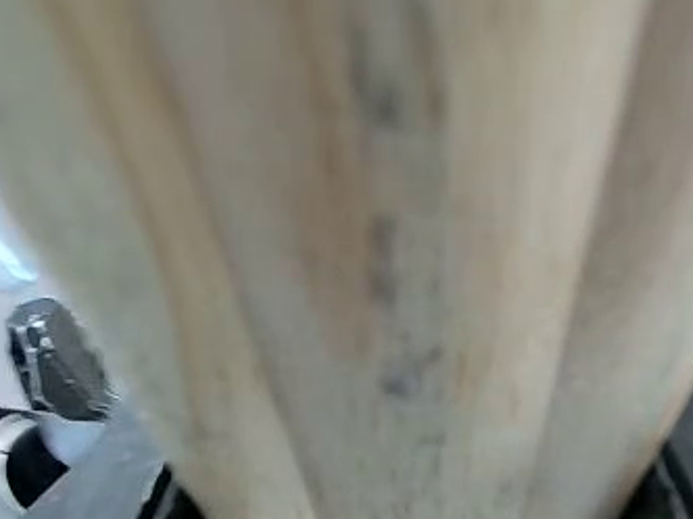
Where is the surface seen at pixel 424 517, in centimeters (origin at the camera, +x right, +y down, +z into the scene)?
(0.7, 2.4, 5.7)

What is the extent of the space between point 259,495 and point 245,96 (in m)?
0.04

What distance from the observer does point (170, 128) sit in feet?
0.13

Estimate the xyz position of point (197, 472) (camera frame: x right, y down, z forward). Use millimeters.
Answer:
(-13, 20, 59)

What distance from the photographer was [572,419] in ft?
0.17

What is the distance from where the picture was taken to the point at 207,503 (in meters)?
0.06

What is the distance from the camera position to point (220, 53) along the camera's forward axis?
35 mm

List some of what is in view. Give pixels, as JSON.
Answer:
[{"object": "leg", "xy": [397, 176]}]

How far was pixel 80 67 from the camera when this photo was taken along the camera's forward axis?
37 millimetres

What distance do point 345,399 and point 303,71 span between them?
0.03 meters

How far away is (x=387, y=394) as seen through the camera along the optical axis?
1.94 inches

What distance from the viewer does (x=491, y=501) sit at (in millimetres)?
56

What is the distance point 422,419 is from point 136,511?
0.092 ft

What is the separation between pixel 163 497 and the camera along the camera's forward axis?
60 mm
